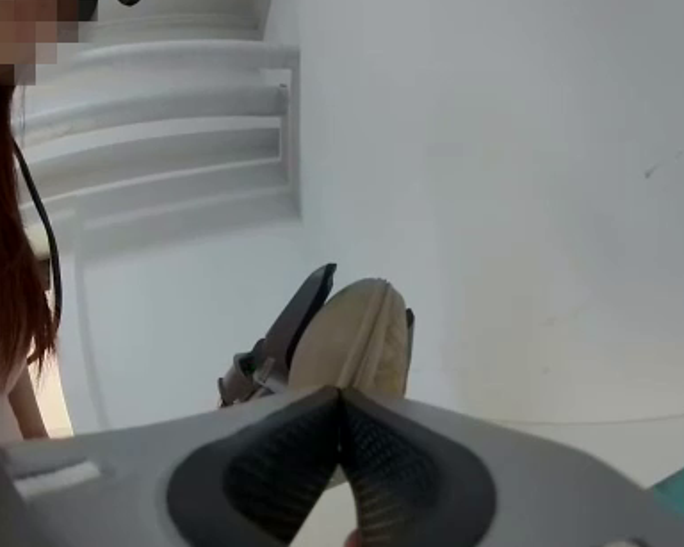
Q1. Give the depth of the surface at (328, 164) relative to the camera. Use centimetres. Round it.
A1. About 87 centimetres

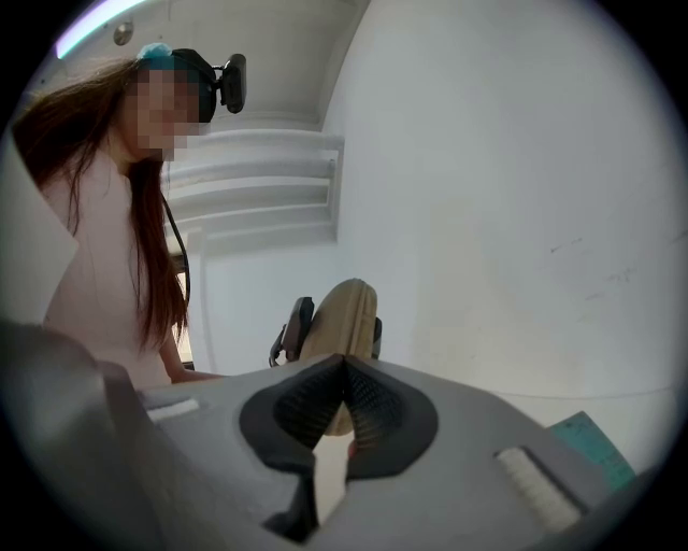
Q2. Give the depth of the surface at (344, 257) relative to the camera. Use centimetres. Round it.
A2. About 110 centimetres

